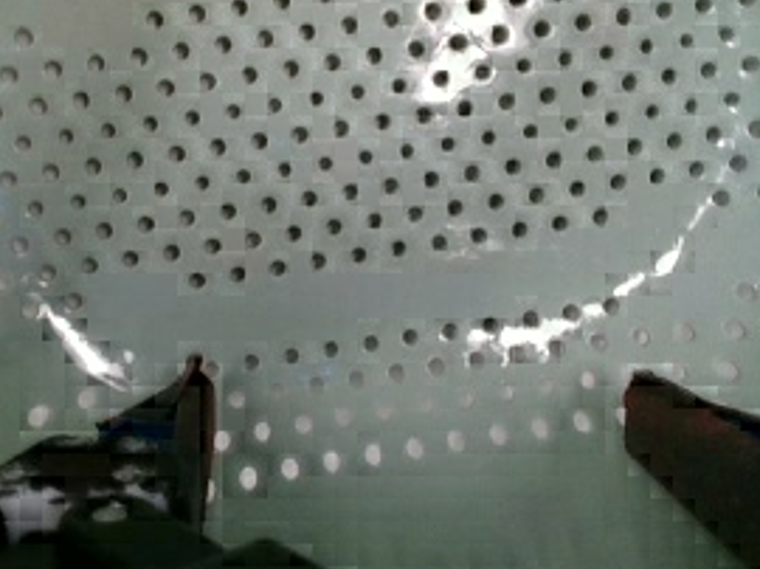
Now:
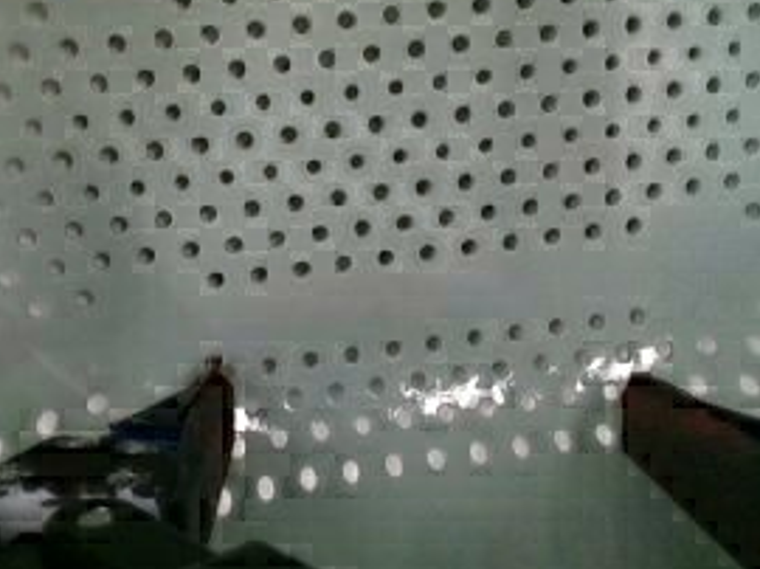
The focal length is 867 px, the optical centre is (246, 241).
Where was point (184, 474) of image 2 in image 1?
on the gripper
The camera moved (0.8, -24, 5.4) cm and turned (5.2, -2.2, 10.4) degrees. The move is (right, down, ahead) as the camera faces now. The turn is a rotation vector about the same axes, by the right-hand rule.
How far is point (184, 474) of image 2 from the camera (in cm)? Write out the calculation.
In image 1: it moves with the camera, so can't triangulate
Estimated depth ≈ 11.8 cm
